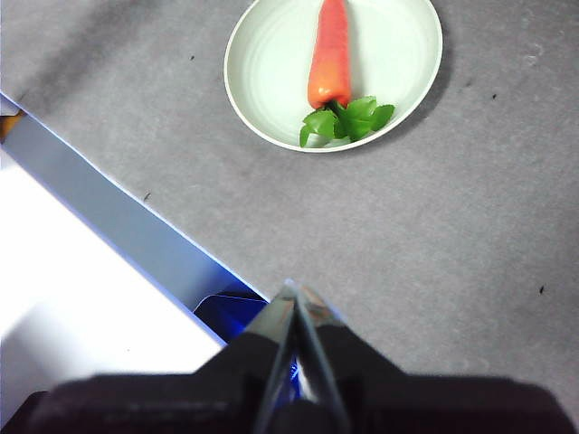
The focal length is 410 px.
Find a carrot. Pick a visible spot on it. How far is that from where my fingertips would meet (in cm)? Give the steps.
Where the fingertips would meet: pixel (296, 294), depth ≈ 13.4 cm
Carrot: pixel (328, 83), depth ≈ 34.9 cm
Ahead = object depth - fingertip depth = 34.9 - 13.4 = 21.5 cm
Right of the fingertips ≈ 2.8 cm
Down from the fingertips ≈ -13.9 cm
Distance = sqrt(ahead^2 + right^2 + down^2) = sqrt(21.5^2 + 2.8^2 + (-13.9)^2) = 25.8 cm
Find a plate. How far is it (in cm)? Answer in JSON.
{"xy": [394, 33], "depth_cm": 39.0}
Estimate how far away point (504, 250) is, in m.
0.32
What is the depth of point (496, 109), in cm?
35.3
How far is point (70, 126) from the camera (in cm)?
45.0
